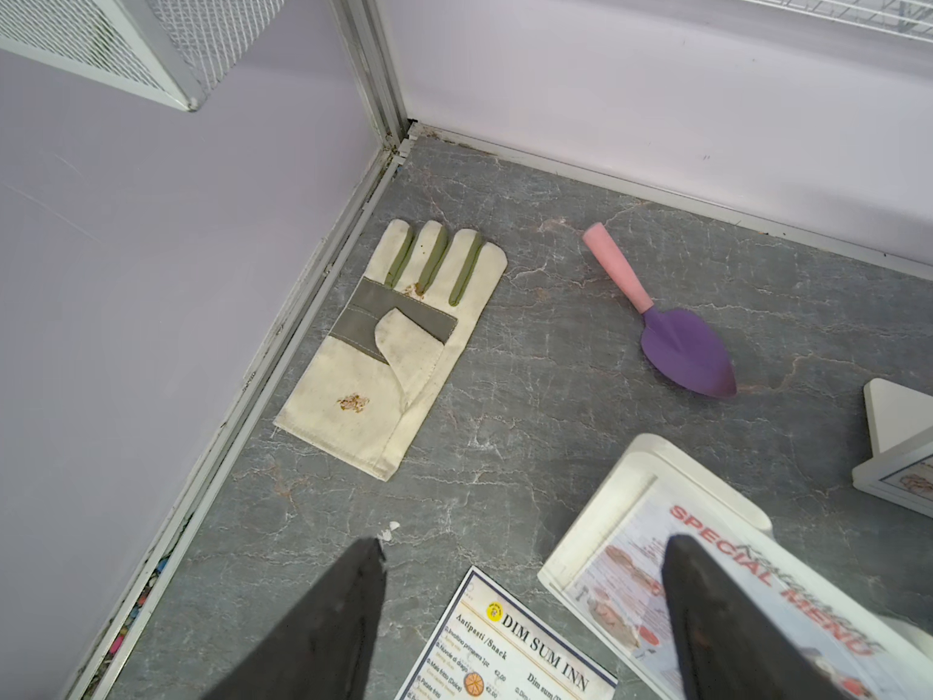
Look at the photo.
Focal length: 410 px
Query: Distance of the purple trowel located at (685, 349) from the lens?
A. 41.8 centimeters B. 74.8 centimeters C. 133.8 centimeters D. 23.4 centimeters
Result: A
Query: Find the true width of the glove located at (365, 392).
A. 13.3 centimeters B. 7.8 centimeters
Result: A
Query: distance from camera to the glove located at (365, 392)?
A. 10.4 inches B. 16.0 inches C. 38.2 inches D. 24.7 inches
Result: B
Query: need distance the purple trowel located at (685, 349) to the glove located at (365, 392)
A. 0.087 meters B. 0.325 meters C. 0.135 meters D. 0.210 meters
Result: B
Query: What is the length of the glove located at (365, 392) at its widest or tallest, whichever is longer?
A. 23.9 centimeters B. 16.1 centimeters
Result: A
